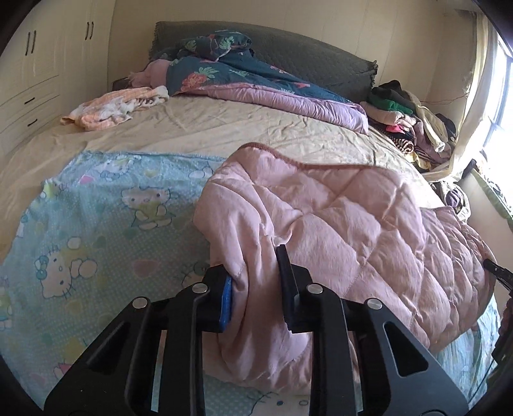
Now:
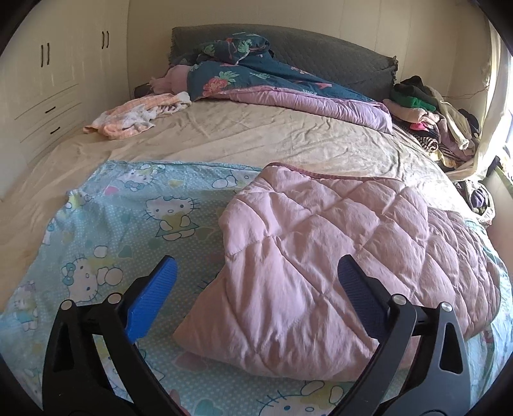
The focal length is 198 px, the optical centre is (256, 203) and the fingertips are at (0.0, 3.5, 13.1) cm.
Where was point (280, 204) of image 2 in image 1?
[267, 199]
